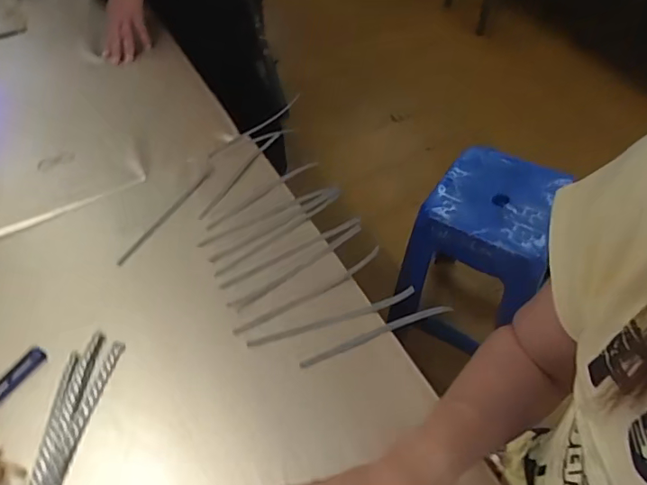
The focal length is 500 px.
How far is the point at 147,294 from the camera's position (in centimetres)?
57.9

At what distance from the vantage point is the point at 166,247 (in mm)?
618

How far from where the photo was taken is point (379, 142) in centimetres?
187.5

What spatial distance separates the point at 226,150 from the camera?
74.1 cm

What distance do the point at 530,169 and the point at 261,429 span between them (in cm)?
78.5

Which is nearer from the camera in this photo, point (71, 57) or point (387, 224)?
point (71, 57)

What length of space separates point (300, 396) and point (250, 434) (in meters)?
0.059

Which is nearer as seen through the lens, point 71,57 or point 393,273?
point 71,57

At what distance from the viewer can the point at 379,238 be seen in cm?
167.7

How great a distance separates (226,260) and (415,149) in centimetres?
148.9

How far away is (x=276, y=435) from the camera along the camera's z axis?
0.479m

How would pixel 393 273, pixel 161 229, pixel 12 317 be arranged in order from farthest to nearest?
pixel 393 273, pixel 161 229, pixel 12 317

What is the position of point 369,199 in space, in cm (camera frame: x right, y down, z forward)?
(15.3, -14.1, 166.5)

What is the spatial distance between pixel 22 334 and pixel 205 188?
281 mm

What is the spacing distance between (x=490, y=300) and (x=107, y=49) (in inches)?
43.08

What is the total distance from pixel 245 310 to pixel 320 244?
0.123 metres

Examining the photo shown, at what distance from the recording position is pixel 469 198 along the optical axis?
1.015 m

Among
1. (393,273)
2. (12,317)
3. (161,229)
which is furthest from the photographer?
(393,273)

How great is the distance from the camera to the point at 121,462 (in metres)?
0.463

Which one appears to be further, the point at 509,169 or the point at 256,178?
the point at 509,169

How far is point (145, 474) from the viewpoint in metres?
0.456

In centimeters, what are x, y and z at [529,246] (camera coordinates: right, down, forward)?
(37.0, 0.7, 90.5)

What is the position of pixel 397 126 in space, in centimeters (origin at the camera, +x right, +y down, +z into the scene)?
(27.7, -43.2, 188.1)
